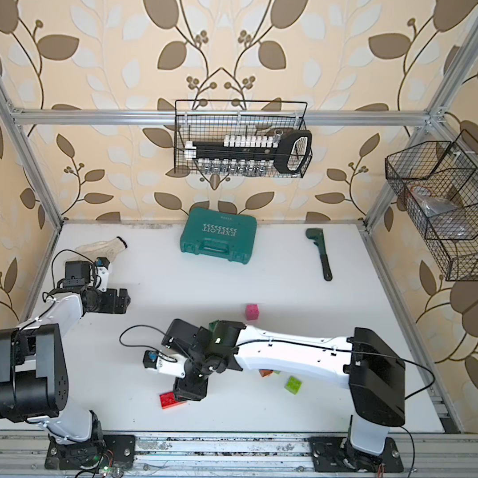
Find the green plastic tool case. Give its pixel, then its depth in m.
(222, 234), 1.129 m
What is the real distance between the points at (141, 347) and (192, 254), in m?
0.503
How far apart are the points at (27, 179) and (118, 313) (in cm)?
56.8
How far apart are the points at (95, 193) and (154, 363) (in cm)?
70.9
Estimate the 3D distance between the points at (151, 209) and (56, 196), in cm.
34.2
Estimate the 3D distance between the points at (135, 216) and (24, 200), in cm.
37.7
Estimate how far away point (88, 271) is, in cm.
79.2
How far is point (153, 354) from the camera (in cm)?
68.0
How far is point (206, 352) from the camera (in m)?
0.576
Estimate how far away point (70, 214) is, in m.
1.241
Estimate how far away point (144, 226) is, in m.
1.219
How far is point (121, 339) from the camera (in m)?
0.628
